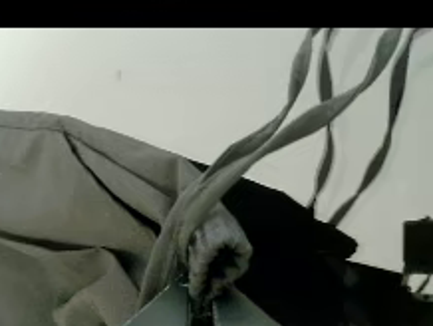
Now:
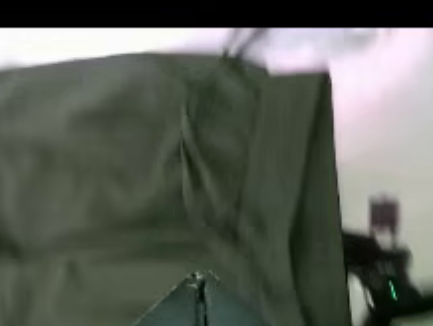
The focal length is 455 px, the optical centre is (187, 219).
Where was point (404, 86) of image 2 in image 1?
out of view
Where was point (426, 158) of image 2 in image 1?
out of view
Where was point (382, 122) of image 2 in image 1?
out of view
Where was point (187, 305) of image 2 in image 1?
on the gripper
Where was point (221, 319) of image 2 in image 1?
on the gripper
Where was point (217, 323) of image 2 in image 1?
on the gripper
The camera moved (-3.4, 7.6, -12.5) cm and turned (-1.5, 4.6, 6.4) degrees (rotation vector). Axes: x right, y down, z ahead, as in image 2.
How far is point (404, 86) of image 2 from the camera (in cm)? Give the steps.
Same point in image 1: out of view, so can't triangulate
Estimated depth ≈ 38.5 cm
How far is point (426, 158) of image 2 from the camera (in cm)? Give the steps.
Same point in image 1: out of view, so can't triangulate
Estimated depth ≈ 37.9 cm
